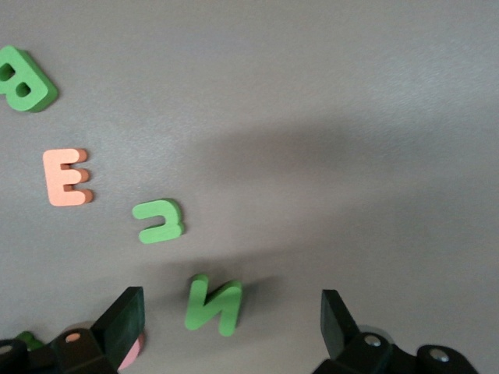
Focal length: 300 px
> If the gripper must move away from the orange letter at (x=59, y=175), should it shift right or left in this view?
Right
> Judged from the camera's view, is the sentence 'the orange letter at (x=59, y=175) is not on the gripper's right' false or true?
True
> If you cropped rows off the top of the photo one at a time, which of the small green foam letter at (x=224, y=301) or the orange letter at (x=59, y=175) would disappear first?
The orange letter
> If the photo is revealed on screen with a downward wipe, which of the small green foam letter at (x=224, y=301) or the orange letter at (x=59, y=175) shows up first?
The orange letter
